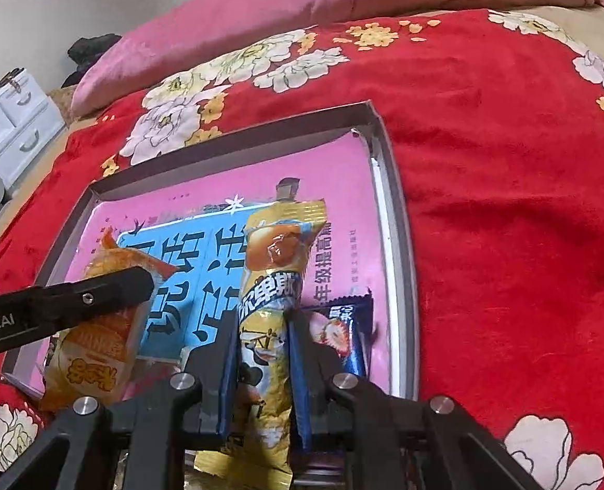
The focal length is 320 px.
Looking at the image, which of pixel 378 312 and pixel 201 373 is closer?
pixel 201 373

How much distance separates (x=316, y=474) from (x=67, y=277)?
0.283 m

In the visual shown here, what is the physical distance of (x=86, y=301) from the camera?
0.358ft

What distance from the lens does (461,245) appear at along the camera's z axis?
0.508 ft

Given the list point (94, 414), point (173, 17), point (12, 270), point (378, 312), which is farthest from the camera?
point (173, 17)

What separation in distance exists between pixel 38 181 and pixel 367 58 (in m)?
0.675

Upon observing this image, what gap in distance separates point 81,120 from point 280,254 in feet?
3.004

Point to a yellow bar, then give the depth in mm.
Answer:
(273,305), 109 mm

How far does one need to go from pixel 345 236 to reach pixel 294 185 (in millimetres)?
62

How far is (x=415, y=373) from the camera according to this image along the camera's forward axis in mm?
102

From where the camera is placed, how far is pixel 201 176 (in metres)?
0.267

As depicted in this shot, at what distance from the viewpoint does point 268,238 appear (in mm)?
122

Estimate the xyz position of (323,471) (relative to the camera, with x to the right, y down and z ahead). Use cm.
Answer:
(1.0, 8.2, 9.4)

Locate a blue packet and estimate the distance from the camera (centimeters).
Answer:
(340, 331), 12.2 centimeters

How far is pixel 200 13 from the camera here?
1.648 ft

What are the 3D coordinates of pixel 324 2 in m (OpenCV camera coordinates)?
(0.052, -0.417, 0.434)

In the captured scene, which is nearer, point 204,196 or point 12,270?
point 204,196

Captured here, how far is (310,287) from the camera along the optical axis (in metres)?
0.172

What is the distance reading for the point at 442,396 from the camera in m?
0.073
